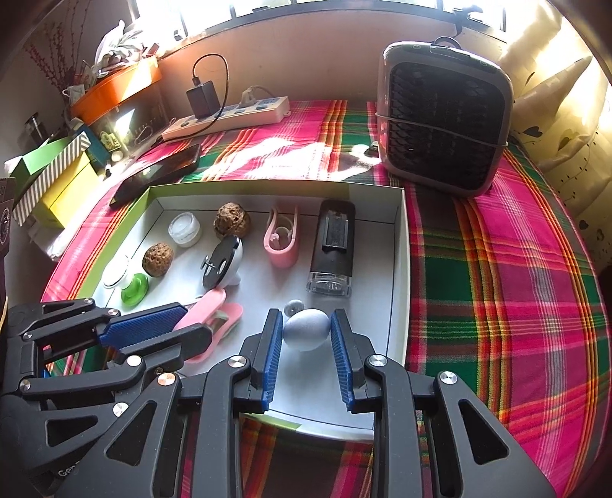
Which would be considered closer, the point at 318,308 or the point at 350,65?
the point at 318,308

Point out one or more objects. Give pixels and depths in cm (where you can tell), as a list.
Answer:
- small clear ball (293,307)
- heater (444,123): 13.7 cm
- phone (157,172): 27.5 cm
- power strip (230,115): 32.9 cm

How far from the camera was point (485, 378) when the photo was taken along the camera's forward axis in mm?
97

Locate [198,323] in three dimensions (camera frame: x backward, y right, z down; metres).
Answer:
(-0.114, -0.057, 0.036)

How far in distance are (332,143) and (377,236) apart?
6.26 inches

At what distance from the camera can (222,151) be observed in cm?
28.9

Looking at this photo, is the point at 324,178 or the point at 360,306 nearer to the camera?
the point at 360,306

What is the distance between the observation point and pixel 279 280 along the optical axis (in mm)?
158

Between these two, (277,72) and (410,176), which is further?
(277,72)

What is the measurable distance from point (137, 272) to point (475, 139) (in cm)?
31.3

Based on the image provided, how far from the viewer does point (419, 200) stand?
0.616ft

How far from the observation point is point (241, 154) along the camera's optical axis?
270 millimetres

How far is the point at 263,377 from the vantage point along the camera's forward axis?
73mm

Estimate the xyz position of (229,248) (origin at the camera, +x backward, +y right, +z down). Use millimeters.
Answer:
(-141, -46, -5)

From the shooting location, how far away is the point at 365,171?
21.9 cm

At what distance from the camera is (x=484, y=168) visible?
142 millimetres

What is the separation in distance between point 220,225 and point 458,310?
0.175 metres

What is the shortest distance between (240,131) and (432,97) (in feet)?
0.954
